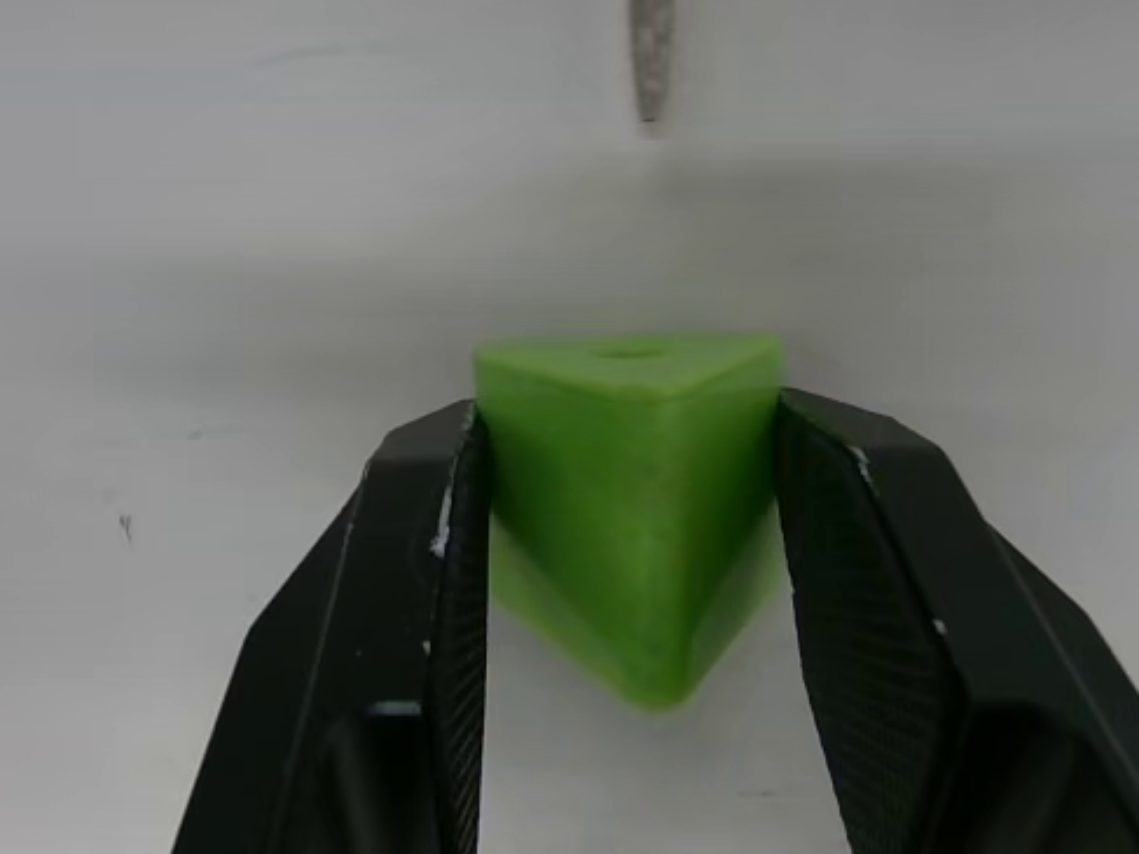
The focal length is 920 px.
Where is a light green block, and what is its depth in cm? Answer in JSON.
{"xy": [630, 485], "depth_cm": 7.9}
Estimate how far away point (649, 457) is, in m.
0.078
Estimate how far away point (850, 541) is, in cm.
7.2
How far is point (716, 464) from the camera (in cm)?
8.4
